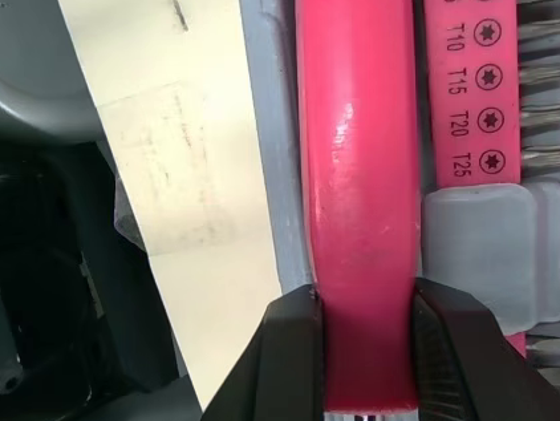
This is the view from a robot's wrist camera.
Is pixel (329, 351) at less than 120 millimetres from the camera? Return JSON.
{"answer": true}
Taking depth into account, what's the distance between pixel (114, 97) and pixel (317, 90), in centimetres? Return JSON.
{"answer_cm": 8.9}
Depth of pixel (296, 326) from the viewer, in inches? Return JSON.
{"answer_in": 3.0}
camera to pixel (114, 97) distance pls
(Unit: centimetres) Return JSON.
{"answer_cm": 15.7}
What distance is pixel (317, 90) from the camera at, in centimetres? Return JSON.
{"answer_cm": 8.7}
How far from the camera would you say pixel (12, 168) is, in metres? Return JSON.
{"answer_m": 0.261}
